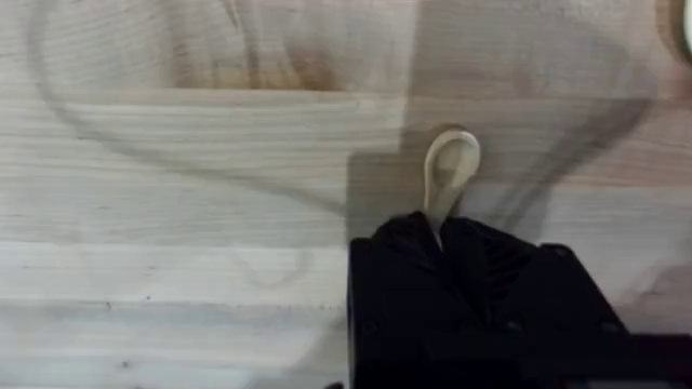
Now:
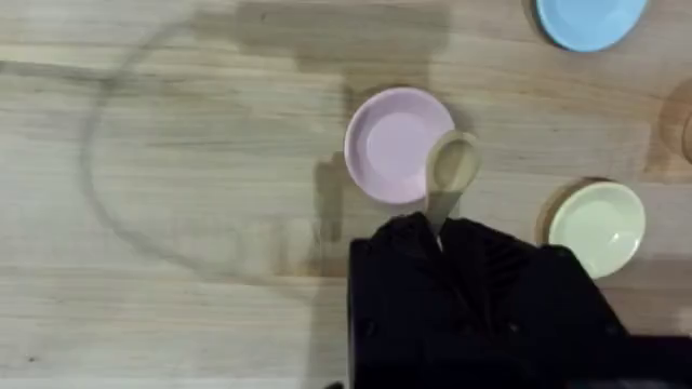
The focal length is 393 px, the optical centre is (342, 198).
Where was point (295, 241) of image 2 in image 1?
[197, 22]
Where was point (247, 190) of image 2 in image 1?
out of view
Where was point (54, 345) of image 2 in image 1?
out of view
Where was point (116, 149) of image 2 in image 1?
out of view
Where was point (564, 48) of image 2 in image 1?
out of view
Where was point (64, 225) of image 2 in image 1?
out of view
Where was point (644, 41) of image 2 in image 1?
out of view
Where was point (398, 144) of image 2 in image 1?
out of view
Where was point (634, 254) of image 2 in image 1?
out of view
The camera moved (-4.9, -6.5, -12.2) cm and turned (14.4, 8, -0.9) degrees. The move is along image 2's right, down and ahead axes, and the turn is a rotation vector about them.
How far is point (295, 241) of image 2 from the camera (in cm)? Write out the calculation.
Match in image 1: (197, 22)
Lens distortion: small
Without the rotation = (197, 22) rotated by (-14.4, -8, 0.9) degrees = (147, 121)
Parallax in x = 147 - 295 = -148 px
Pixels from centre = 147 - 342 = -195 px
Depth = (focal length × move right - pixels from centre × move ahead) / parallax = (393 × (-4.9) - (-195) × (-12.2)) / (-148) = (-1925.7 - 2379) / (-148) = -4304.7 / (-148) = 29.1 cm
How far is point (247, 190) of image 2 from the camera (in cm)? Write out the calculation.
Match in image 1: out of view, so can't triangulate
Depth by eye ≈ 27.8 cm
